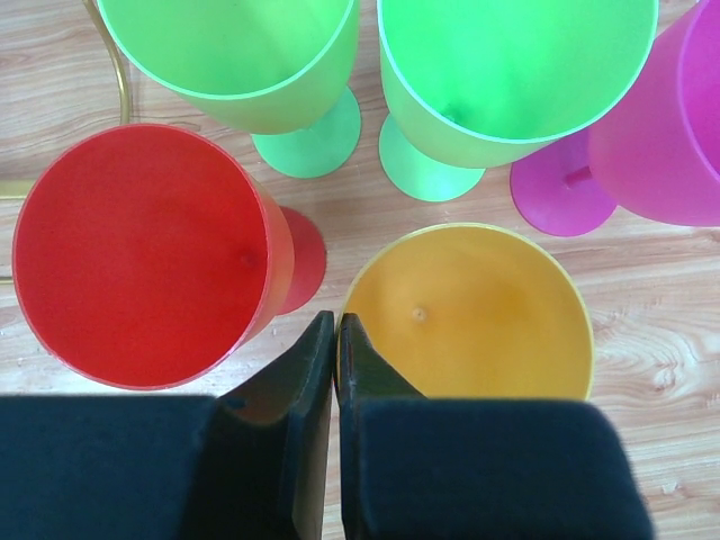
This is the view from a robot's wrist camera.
distance from camera to pixel (109, 172):
14.9 cm.
pixel (339, 147) depth estimate:
29.3 cm.
camera range to pixel (657, 55):
13.9 cm.
depth reading for pixel (462, 372):
17.7 cm.
viewer distance to pixel (254, 44):
21.6 cm.
front-most of pixel (407, 32), pixel (470, 174):
Pixel (407, 32).
pixel (407, 32) / pixel (470, 174) distance:
12.3 cm.
